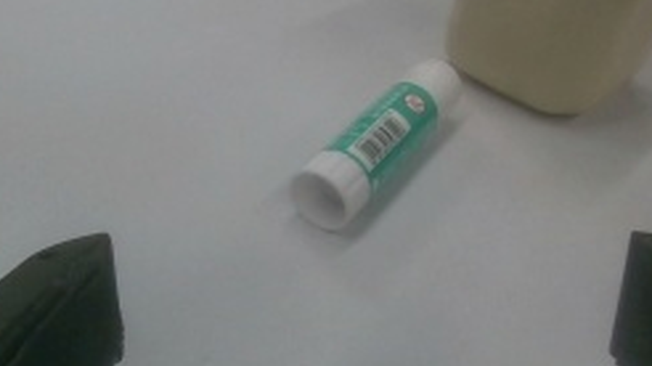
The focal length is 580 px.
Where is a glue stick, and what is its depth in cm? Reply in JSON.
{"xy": [335, 186], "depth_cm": 19.2}
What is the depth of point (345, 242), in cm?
20.4
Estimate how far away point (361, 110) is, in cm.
26.4
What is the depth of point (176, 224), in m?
0.206
